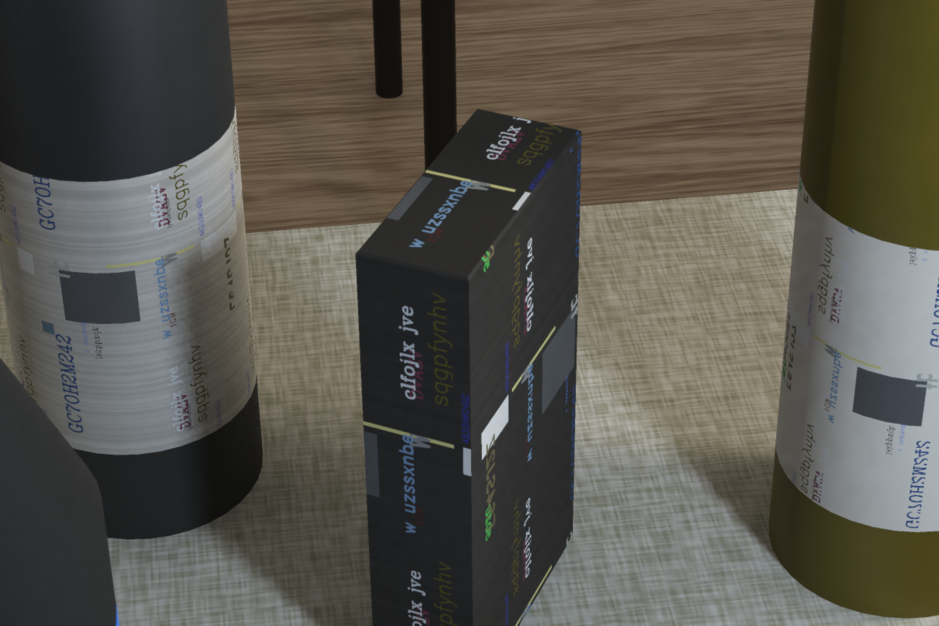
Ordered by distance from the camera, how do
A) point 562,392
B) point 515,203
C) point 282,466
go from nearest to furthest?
point 515,203
point 562,392
point 282,466

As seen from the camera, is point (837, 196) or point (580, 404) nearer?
point (837, 196)

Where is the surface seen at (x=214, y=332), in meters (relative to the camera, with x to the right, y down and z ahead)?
(-0.090, 0.007, 0.801)

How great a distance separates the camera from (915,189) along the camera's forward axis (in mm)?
698

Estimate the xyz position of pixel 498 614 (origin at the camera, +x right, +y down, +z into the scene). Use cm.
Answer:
(1.0, 10.2, 76.9)

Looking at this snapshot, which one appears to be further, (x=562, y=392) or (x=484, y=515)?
(x=562, y=392)

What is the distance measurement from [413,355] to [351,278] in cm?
28.6

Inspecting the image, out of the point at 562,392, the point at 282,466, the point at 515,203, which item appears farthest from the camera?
the point at 282,466

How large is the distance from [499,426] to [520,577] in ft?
0.270

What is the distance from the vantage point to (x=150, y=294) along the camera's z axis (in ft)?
2.544

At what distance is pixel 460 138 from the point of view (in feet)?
2.393

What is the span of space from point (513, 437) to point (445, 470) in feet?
0.121

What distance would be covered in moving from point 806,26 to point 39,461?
1.983 meters

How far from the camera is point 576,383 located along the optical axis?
911 mm

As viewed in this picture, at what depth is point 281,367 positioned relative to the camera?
0.921m

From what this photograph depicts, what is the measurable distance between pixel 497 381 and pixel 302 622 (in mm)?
141

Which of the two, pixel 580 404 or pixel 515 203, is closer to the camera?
pixel 515 203

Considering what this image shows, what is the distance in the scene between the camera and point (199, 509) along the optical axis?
2.745 feet

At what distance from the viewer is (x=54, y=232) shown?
76.0 centimetres

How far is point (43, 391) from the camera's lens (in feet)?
2.652

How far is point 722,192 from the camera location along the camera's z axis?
7.113ft

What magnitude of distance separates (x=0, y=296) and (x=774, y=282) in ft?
1.078

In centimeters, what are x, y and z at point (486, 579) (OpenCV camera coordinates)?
(0.6, 8.8, 74.7)
